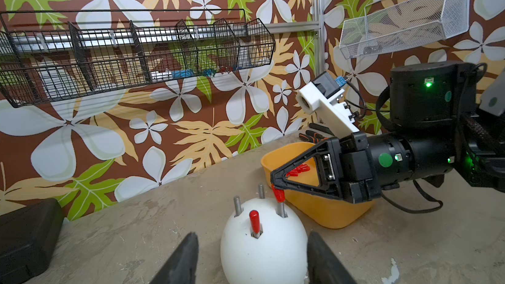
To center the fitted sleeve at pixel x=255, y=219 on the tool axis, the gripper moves 0.1 inches right and 4.0 inches down.
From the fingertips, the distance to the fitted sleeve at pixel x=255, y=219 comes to 5.6 inches.
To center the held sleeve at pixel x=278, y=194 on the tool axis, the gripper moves 1.2 inches right and 3.8 inches down.
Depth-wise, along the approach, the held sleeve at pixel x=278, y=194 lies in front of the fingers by 5.1 inches.
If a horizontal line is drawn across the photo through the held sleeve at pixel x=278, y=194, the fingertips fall below it.
